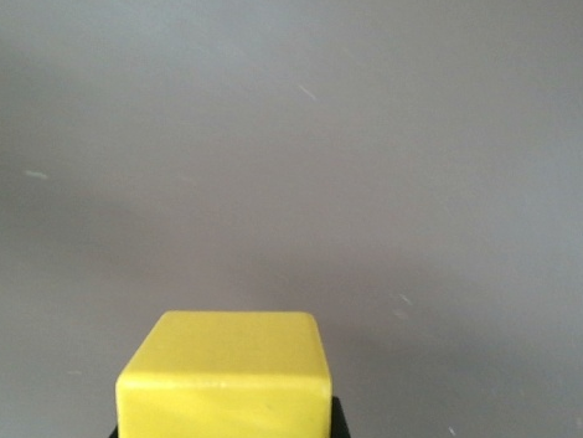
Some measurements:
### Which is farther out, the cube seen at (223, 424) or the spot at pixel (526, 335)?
The spot at pixel (526, 335).

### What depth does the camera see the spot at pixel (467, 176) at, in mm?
309 mm.

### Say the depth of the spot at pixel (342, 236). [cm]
31.8 cm.

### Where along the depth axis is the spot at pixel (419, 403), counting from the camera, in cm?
33.4 cm.

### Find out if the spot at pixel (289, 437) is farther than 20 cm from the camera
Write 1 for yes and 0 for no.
0

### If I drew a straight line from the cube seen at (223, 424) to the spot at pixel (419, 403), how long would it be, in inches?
10.2 in.

